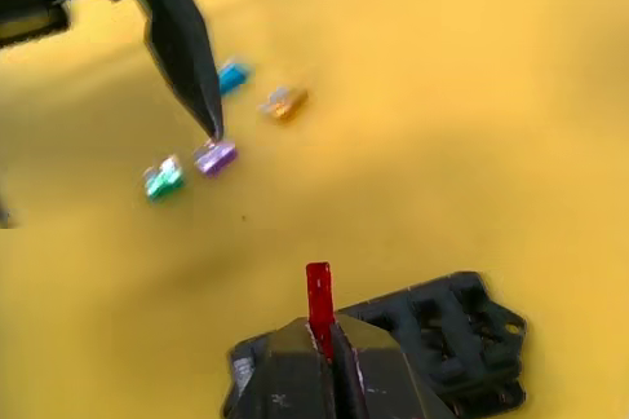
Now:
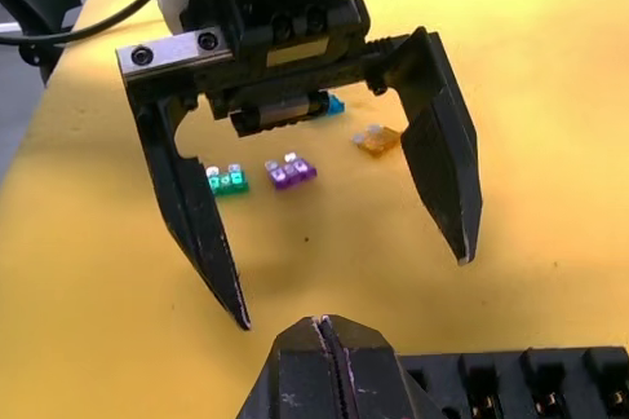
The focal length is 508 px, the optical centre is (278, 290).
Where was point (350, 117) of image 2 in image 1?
[253, 85]
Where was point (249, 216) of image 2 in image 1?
[191, 209]
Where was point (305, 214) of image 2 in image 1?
[236, 195]
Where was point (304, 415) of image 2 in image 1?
on the gripper
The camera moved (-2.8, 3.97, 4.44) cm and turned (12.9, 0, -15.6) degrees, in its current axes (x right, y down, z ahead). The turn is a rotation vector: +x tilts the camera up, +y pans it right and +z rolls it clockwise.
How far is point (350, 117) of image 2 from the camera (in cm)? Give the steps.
Same point in image 1: (253, 85)
Lens distortion: small
With the camera's turn undone = (253, 85) rotated by (-12.9, 0, 15.6) degrees = (292, 208)
Shift in y = 208 − 117 = 91 px
Pixels from centre = 208 − 290 = -82 px
Depth = (focal length × move down − pixels from centre × move ahead) / shift = (508 × 3.97 − (-82) × 4.44) / 91 = (2016.76 − (-364.08)) / 91 = 2380.84 / 91 = 26.2 cm
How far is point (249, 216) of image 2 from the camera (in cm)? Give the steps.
Same point in image 1: (191, 209)
Lens distortion: small
With the camera's turn undone = (191, 209) rotated by (-12.9, 0, 15.6) degrees = (202, 303)
Shift in y = 303 − 216 = 87 px
Pixels from centre = 303 − 290 = 13 px
Depth = (focal length × move down − pixels from centre × move ahead) / shift = (508 × 3.97 − 13 × 4.44) / 87 = (2016.76 − 57.72) / 87 = 1959.04 / 87 = 22.5 cm
